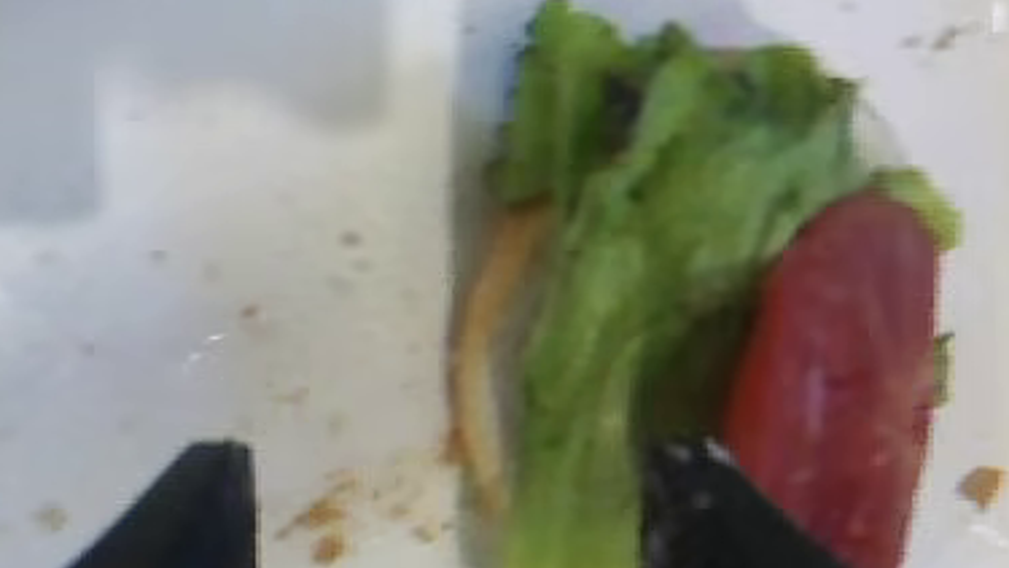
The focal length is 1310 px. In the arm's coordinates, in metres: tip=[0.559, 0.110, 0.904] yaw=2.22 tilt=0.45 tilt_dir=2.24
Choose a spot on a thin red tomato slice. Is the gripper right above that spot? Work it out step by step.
Thin red tomato slice: at (830, 402)
Going straight down, the gripper lands at: (223, 276)
Gap right in the image ≈ 0.070 m
Gap up in the image ≈ -0.015 m
Image right, in the arm's axes = (cos(yaw), sin(yaw)) = (cos(2.22), sin(2.22)) = (-0.605, 0.797)
Image up, in the arm's axes = (-sin(yaw), cos(yaw)) = (-0.797, -0.605)
Move = gap right · image right + gap up · image up = 0.070 · (-0.605, 0.797) + (-0.015) · (-0.797, -0.605) = (-0.030, 0.065) m
Goal = tip + move = (0.559, 0.110) + (-0.030, 0.065) = (0.529, 0.175) m
Distance to move = √((-0.030)² + 0.065²) = 0.072 m
Lined up (within 0.02 m)? 0.072 ≥ 0.02, so no
